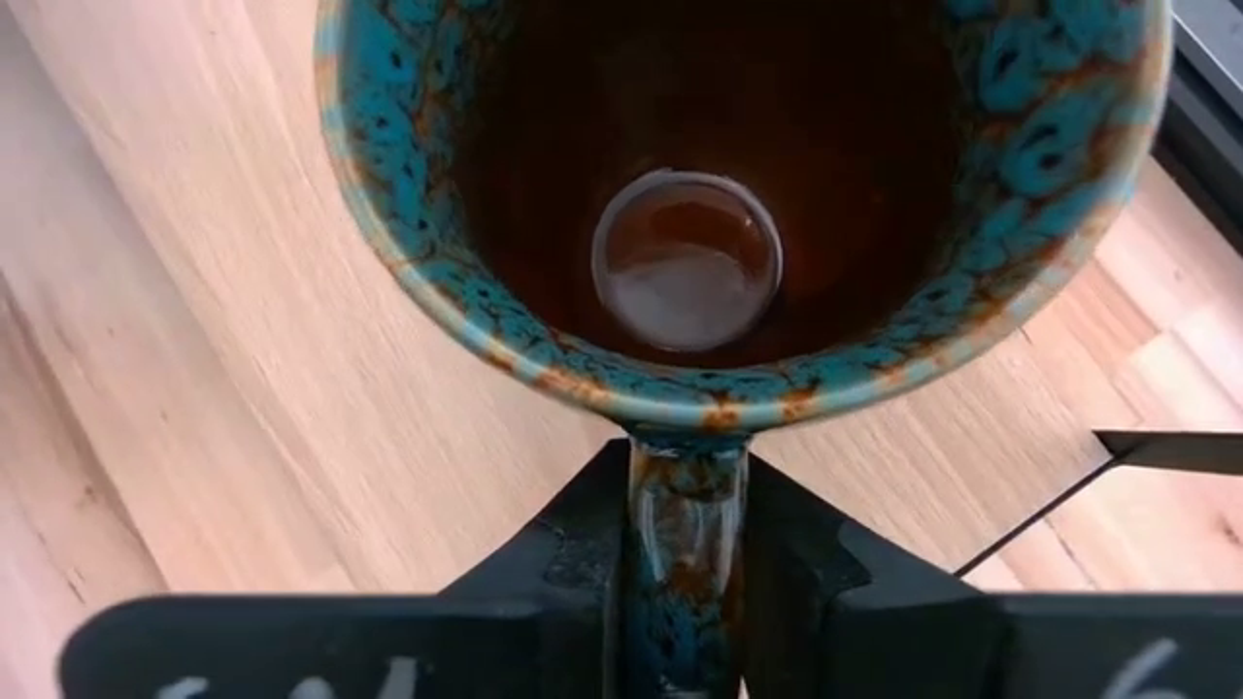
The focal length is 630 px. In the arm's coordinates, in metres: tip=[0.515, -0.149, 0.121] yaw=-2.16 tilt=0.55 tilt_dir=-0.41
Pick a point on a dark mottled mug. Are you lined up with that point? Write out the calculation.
Dark mottled mug: at (739, 195)
Going straight down, the gripper lands at: (679, 461)
Offset right in the image ~ 0.015 m
Offset up in the image ~ 0.067 m
Image right, in the arm's axes = (cos(yaw), sin(yaw)) = (cos(-2.16), sin(-2.16)) = (-0.556, -0.831)
Image up, in the arm's axes = (-sin(yaw), cos(yaw)) = (0.831, -0.556)
Move = offset right * image right + offset up * image up = 0.015 * (-0.556, -0.831) + 0.067 * (0.831, -0.556) = (0.047, -0.050) m
Target = tip + move = (0.515, -0.149) + (0.047, -0.050) = (0.562, -0.199) m
Distance to move = sqrt(0.047**2 + (-0.050)**2) = 0.069 m
Lined up (within 0.02 m)? 0.069 >= 0.02, so no
